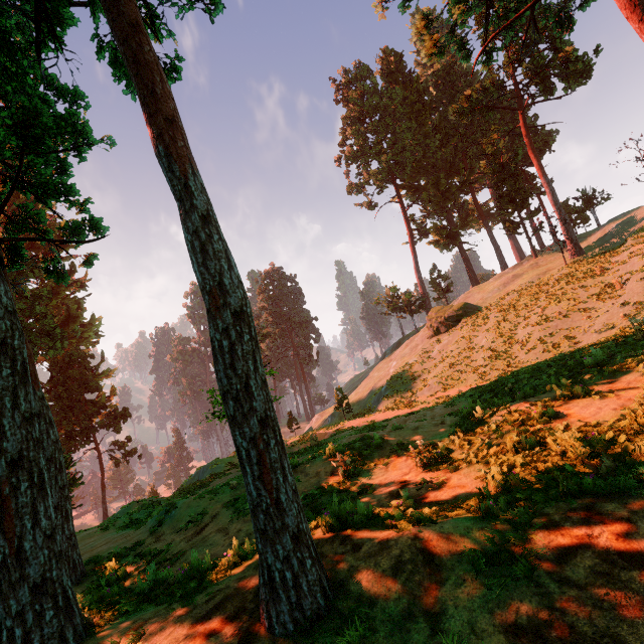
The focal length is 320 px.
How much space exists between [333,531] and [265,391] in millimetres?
3216

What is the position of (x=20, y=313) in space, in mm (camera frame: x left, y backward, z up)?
(31325, -33469, 889)

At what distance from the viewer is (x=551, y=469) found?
5680 millimetres

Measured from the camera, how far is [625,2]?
10617 millimetres

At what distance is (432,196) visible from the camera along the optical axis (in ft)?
172

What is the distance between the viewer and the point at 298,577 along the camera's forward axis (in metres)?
3.74

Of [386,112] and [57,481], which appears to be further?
[386,112]

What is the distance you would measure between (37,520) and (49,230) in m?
14.3

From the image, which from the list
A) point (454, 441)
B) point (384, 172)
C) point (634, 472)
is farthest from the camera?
point (384, 172)

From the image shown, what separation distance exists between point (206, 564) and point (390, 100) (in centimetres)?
6528

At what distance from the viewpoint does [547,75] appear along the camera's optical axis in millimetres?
35438

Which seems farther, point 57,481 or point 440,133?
point 440,133

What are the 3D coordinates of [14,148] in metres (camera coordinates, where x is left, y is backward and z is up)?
(12.02, -12.59, 6.78)

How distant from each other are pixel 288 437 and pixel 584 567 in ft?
208

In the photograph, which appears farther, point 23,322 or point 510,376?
point 23,322

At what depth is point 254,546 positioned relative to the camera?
6441 mm

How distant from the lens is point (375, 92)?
180 ft

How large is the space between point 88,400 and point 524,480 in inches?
1829

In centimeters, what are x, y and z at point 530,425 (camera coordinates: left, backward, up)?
(-497, -766, -245)

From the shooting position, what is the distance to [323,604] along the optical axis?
372 centimetres

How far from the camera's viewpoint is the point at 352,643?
10.8 ft

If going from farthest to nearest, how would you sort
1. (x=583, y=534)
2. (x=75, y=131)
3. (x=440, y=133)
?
(x=440, y=133) > (x=75, y=131) > (x=583, y=534)

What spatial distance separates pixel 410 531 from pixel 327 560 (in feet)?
4.18
